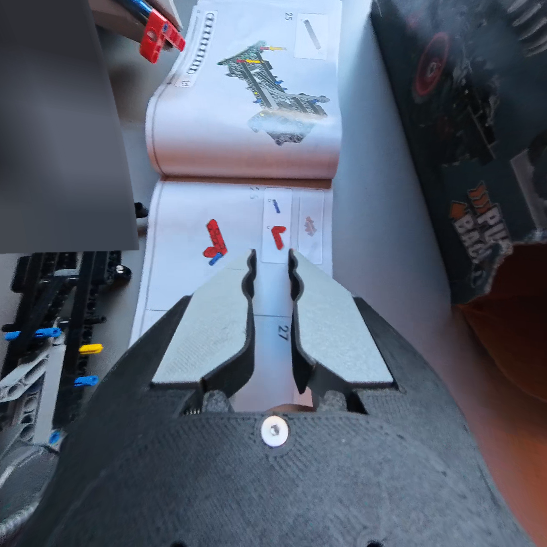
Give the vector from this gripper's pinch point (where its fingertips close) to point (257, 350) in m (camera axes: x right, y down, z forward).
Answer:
(-0.009, 0.062, -0.010)

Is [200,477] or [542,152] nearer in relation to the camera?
[200,477]

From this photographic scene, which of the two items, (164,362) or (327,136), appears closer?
(164,362)

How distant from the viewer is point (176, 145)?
150 millimetres

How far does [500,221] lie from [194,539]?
0.505 feet

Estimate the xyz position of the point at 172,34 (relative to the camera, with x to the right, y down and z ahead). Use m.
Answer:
(-0.064, -0.151, 0.145)

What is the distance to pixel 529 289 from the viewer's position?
0.14 meters

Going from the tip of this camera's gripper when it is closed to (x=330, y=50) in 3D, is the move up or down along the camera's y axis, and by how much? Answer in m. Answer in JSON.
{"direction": "up", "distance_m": 0.170}

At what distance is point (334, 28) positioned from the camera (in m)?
0.20

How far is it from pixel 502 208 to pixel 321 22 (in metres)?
0.22

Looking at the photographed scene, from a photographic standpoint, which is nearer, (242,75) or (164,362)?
(164,362)

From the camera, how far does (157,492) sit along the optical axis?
0.136ft

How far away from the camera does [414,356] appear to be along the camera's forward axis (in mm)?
71

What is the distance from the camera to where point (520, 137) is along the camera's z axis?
95mm

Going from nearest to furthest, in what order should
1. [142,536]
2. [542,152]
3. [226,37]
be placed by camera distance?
[142,536] → [542,152] → [226,37]

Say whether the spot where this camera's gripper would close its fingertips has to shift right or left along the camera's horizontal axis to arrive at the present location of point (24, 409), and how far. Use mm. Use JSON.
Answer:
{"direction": "left", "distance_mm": 124}

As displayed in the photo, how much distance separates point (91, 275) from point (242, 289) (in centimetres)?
10.0

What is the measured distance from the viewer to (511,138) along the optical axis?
0.10m

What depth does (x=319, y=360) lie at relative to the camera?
69mm

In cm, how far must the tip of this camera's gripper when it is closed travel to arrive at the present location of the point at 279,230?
1.6

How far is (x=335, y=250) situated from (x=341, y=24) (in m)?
0.20

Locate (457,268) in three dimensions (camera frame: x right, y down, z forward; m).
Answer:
(0.111, -0.003, 0.138)

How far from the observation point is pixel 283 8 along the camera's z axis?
8.03 inches

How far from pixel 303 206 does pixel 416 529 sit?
0.15 m

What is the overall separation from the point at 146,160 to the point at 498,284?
26.0 centimetres

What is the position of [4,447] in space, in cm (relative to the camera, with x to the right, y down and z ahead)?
(-11.7, 7.6, 10.0)

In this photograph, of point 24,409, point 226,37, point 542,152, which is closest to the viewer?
point 542,152
